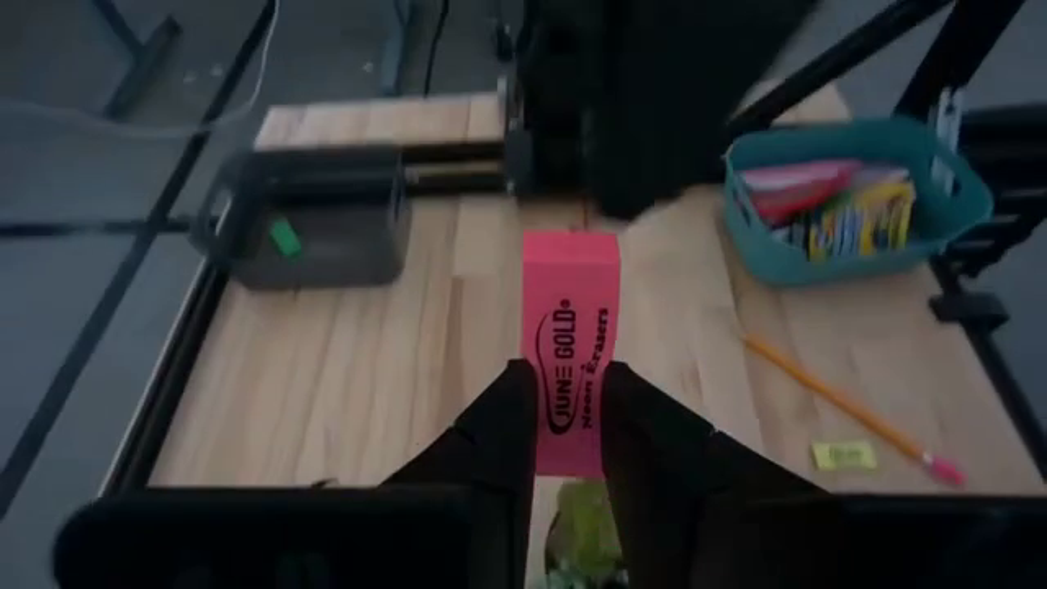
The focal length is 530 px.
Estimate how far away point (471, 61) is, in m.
2.288
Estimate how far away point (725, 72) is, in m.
0.103
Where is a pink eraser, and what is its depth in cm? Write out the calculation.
Location: (573, 267)
Endpoints: (567, 475), (571, 233)
Apparent span = sqrt((571 - 567)**2 + (475 - 233)**2) = 242 px
True span ~ 5.2 cm
Depth = focal length * true span / apparent span = 530 * 5.2 / 242 = 11.4 cm
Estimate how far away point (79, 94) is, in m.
2.340
